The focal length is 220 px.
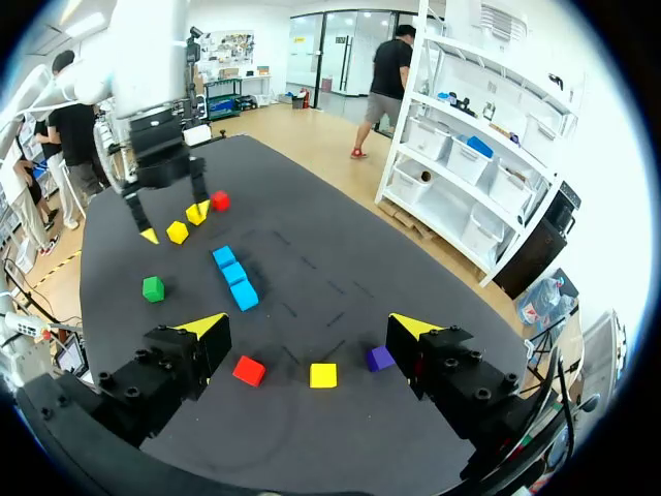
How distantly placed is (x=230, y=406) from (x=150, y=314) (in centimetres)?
20.1

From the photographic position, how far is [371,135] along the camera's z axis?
113.52 inches

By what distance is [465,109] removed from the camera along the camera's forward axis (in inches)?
39.94

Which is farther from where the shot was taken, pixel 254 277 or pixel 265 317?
pixel 254 277

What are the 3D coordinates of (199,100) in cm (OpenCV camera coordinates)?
(-154.3, -185.6, 215.0)

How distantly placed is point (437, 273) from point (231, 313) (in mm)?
388

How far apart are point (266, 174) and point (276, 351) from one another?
1.515 ft

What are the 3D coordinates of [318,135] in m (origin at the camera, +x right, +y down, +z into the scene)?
(0.029, -1.363, 2.615)

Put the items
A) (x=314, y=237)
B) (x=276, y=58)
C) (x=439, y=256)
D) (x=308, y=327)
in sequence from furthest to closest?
(x=276, y=58) → (x=439, y=256) → (x=314, y=237) → (x=308, y=327)

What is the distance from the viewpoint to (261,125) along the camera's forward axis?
2.737 m

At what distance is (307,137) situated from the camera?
8.287ft

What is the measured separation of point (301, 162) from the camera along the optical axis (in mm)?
2070

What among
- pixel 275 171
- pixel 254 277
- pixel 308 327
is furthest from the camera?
pixel 275 171

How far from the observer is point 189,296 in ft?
1.018

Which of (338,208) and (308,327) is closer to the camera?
(308,327)

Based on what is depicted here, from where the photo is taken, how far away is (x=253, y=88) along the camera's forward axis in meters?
3.115

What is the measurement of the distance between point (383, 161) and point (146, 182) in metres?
2.505

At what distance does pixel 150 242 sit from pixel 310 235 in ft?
1.151

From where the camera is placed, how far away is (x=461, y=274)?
1309 millimetres

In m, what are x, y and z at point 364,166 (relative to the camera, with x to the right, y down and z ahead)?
(0.501, -0.777, 2.174)

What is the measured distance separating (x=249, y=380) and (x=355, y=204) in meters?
0.434

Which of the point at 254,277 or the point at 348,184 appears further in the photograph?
the point at 348,184

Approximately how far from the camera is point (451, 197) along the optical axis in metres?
1.638
